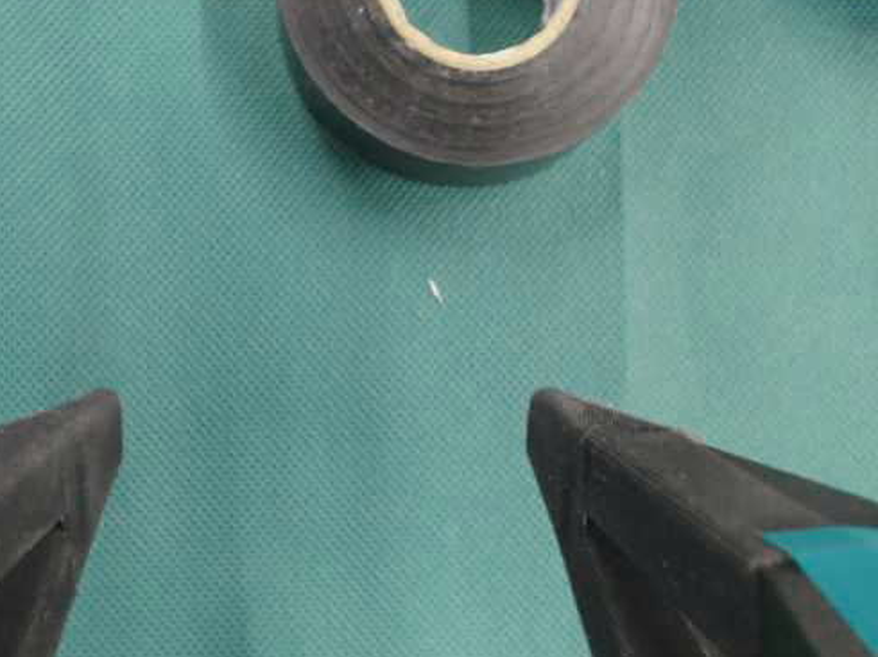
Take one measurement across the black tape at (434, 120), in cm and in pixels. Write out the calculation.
True span ~ 6.3 cm
Opposite edges: (292, 68), (653, 68)
Span in pixels = 653 - 292 = 361 px
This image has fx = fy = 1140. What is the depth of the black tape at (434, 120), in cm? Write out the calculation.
Distance from the camera = focal length * true span / span in pixels = 1140 * 6.3 / 361 = 19.9 cm
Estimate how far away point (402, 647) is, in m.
0.21
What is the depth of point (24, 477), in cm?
12.7
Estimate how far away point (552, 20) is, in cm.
19.8
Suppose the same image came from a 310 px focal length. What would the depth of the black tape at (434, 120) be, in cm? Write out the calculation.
Distance from the camera = focal length * true span / span in pixels = 310 * 6.3 / 361 = 5.4 cm
